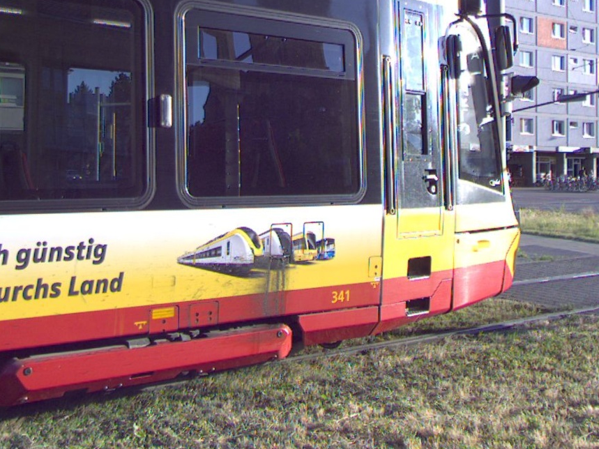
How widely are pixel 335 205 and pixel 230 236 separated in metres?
0.91

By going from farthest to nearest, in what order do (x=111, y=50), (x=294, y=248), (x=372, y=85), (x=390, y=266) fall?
(x=390, y=266)
(x=372, y=85)
(x=294, y=248)
(x=111, y=50)

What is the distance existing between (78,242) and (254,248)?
4.09ft

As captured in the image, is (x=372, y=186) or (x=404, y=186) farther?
(x=404, y=186)

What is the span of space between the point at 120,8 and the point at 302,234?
1913 millimetres

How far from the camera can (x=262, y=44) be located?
6.04 m

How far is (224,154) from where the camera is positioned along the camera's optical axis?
4719mm

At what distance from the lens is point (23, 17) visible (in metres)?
5.56

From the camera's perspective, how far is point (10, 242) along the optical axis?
355cm

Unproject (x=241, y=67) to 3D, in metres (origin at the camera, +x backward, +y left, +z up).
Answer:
(-4.56, 0.39, 1.02)

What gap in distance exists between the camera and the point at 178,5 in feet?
13.7

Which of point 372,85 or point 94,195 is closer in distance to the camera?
point 94,195

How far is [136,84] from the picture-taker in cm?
399

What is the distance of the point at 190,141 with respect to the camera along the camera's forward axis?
17.0ft

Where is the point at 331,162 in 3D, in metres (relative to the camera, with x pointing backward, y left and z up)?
(-5.09, -0.23, 0.44)

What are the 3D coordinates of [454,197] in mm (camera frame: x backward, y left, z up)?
(-5934, -1277, 228)

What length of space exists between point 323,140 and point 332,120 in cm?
33

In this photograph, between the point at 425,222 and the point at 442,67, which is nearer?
the point at 425,222

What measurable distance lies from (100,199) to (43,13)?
8.14 ft

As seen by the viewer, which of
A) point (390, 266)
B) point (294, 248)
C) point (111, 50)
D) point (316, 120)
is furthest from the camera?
point (390, 266)

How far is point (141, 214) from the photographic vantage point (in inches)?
159

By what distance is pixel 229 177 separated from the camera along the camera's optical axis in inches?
182

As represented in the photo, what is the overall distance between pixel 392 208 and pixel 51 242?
2.66 metres
